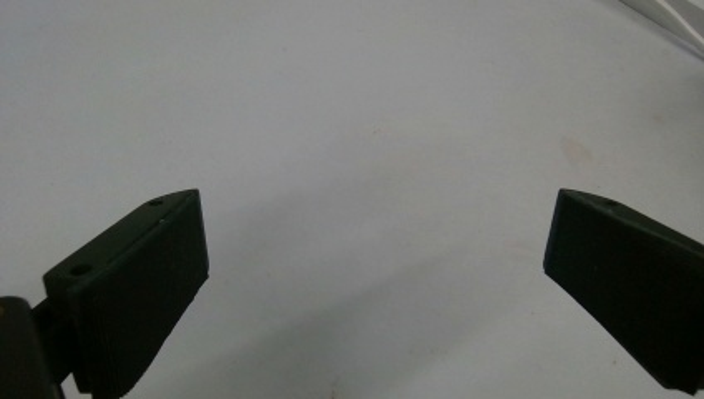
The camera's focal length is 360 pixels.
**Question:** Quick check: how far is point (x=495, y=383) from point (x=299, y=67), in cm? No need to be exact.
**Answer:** 20 cm

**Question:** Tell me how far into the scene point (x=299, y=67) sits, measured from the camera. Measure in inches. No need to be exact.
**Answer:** 9 in

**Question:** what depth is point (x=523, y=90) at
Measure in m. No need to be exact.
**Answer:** 0.24 m

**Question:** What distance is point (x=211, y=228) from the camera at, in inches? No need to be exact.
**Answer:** 6 in

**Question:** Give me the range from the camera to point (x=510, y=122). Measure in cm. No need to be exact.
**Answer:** 23 cm

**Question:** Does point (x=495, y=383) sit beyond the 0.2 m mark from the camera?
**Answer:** no

